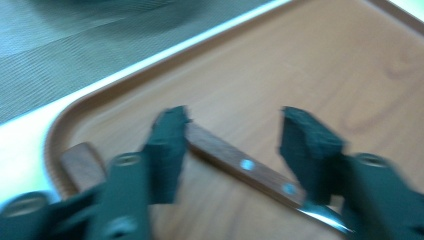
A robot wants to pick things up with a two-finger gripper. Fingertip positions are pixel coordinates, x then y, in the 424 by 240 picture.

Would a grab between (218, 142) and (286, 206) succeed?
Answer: No

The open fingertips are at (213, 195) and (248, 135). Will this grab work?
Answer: Yes

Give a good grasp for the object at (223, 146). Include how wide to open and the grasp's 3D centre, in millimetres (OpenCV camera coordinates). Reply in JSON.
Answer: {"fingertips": [[241, 201], [266, 152]], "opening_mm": 37, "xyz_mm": [26, 34, 134]}

